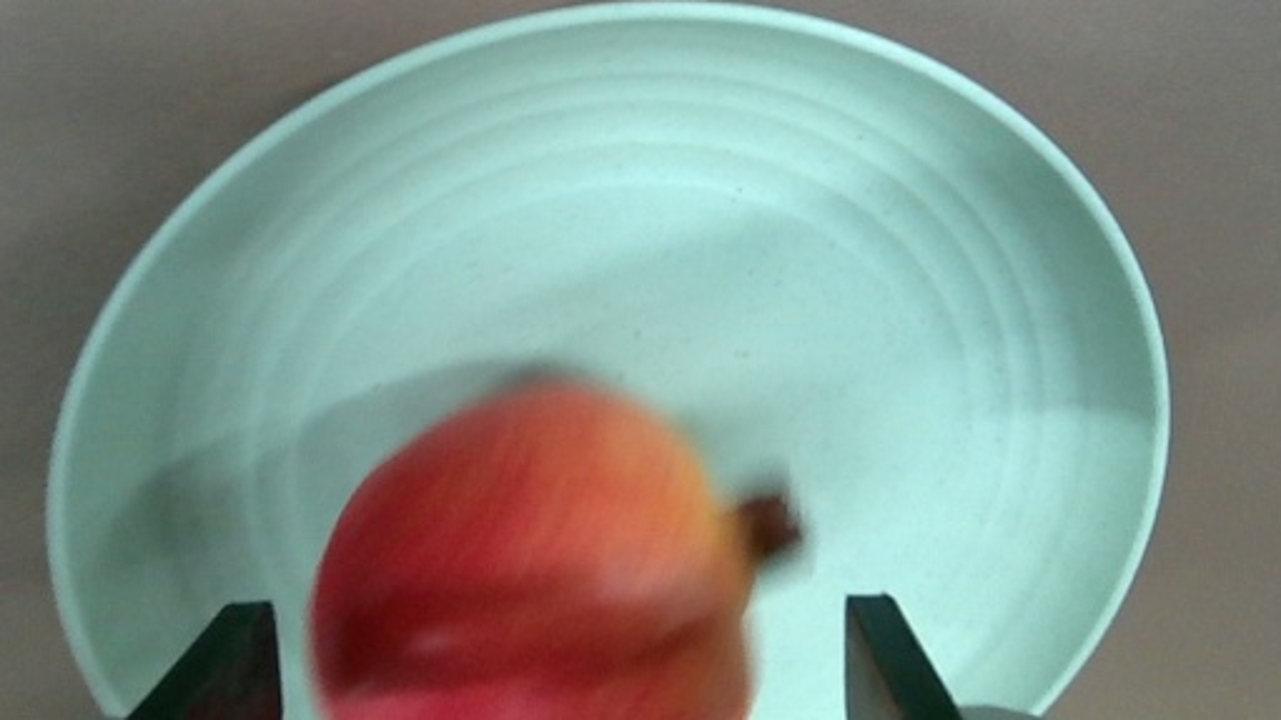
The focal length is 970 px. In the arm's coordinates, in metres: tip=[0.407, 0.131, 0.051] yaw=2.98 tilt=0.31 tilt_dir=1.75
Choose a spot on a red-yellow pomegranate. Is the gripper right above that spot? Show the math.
Red-yellow pomegranate: at (542, 610)
Spot straight below the gripper: (563, 620)
Error right in the picture: about -0.004 m
Error up in the picture: about 0.010 m
Picture right, in the arm's axes = (cos(yaw), sin(yaw)) = (cos(2.98), sin(2.98)) = (-0.987, 0.161)
Picture up, in the arm's axes = (-sin(yaw), cos(yaw)) = (-0.161, -0.987)
Move = error right * picture right + error up * picture up = -0.004 * (-0.987, 0.161) + 0.010 * (-0.161, -0.987) = (0.002, -0.011) m
New position = tip + move = (0.407, 0.131) + (0.002, -0.011) = (0.409, 0.120) m
Distance to move = sqrt(0.002^2 + (-0.011)^2) = 0.011 m
Lined up (within 0.02 m)? 0.011 < 0.02, so yes
